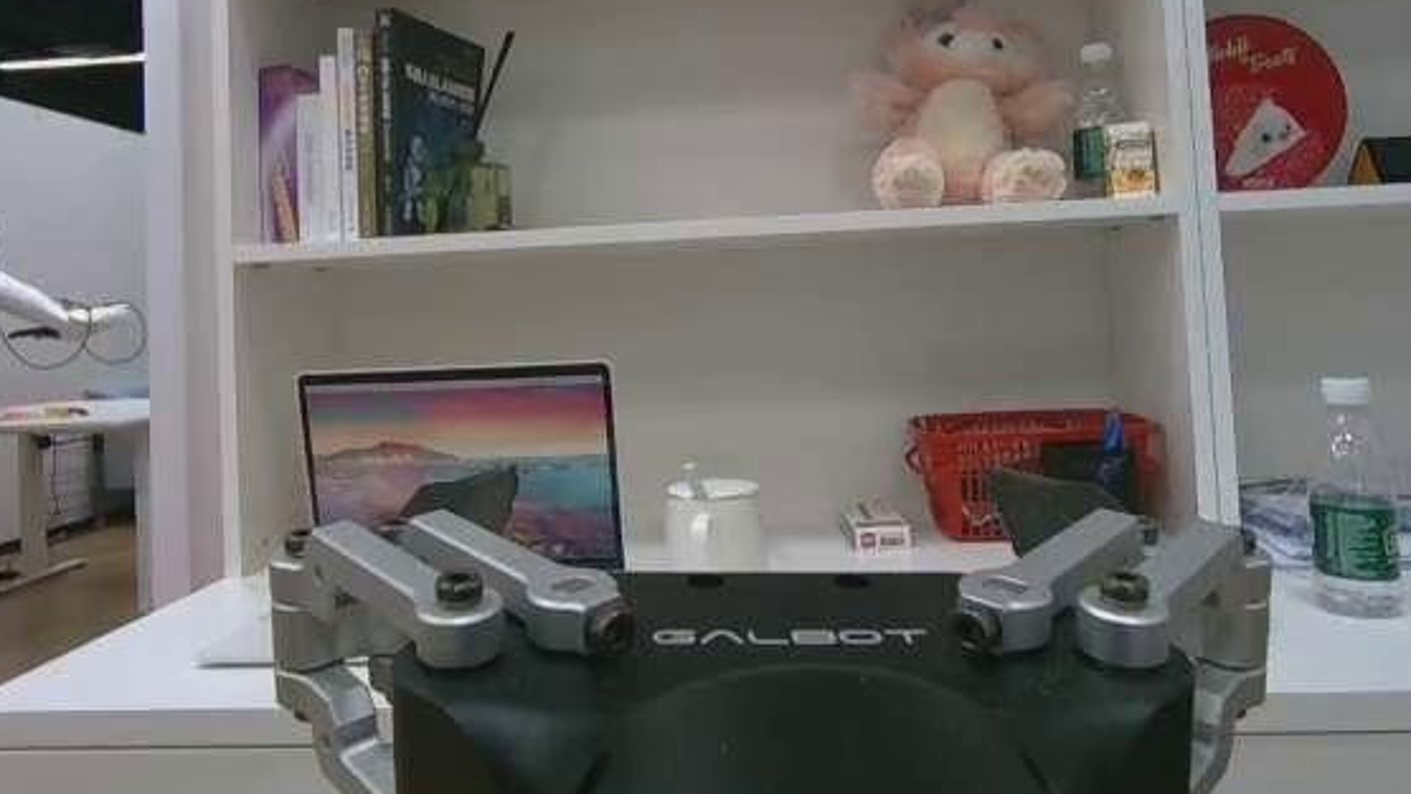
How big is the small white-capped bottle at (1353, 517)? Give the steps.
Actual span ≈ 17.9 cm
Edge pixels: (1345, 377), (1359, 615)
Apparent span = √((1359 − 1345)² + (615 − 377)²) = 238 px
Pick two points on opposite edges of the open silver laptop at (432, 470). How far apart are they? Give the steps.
Actual span ≈ 29.9 cm
Edge pixels: (305, 475), (615, 464)
Apparent span = √((615 − 305)² + (475 − 464)²) = 310 px
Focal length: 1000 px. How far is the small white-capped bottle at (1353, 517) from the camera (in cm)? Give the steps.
Distance from the camera = focal length × actual span ÷ apparent span = 1000 × 17.9 ÷ 238 = 75.2 cm
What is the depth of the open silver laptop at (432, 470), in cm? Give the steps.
Distance from the camera = focal length × actual span ÷ apparent span = 1000 × 29.9 ÷ 310 = 96.5 cm
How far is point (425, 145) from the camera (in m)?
1.144
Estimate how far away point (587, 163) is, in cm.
125.4
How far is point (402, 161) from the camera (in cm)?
109.6
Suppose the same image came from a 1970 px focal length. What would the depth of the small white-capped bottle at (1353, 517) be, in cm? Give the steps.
Distance from the camera = focal length × actual span ÷ apparent span = 1970 × 17.9 ÷ 238 = 148.2 cm
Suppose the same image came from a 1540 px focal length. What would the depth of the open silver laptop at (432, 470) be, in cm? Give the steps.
Distance from the camera = focal length × actual span ÷ apparent span = 1540 × 29.9 ÷ 310 = 148.5 cm
